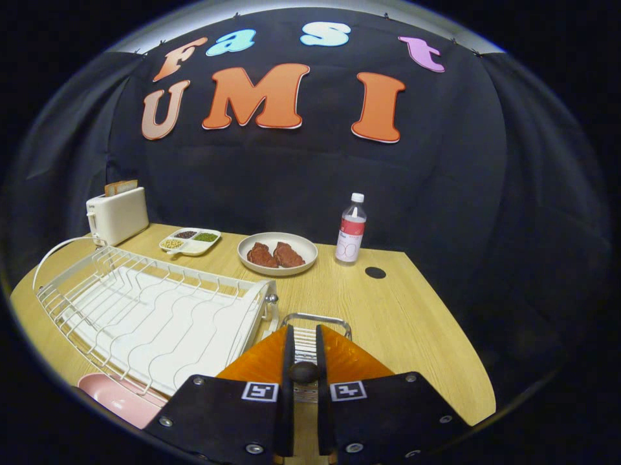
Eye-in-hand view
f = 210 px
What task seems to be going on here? A gripper seems to be about to handle items on a kitchen-style tabletop, though the exact task isn't clear.
What distance is there between the white dish rack @ (154, 310) and the spot @ (304, 372)? ~286 mm
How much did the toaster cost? I can't tell the toaster's price from the photo.
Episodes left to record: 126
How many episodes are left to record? There are 126 episodes left to record.
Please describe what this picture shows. A gripper with orange fingers faces a wooden table holding a dish rack, a toaster with bread, a divided dish of food, a plate of brown meat-like pieces and a clear bottle, with colorful letters on a black cloth behind.
Give me the depth of the white dish rack @ (154, 310). ~232 mm
Please tell me the depth of the spot @ (304, 372) as seen from the camera. ~73 mm
